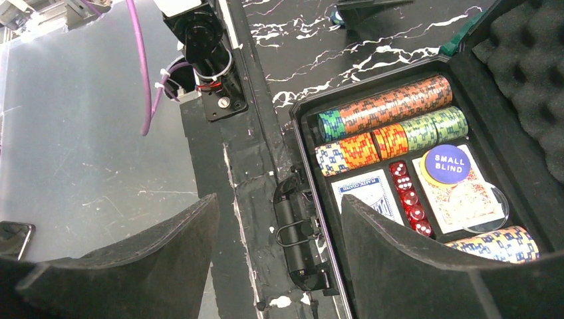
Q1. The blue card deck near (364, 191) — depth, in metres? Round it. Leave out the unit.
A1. 0.35

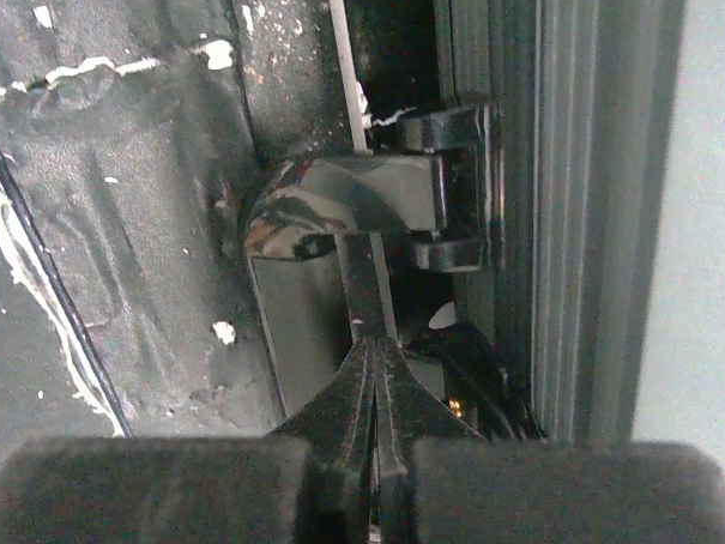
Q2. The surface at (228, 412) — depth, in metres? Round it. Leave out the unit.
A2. 0.17

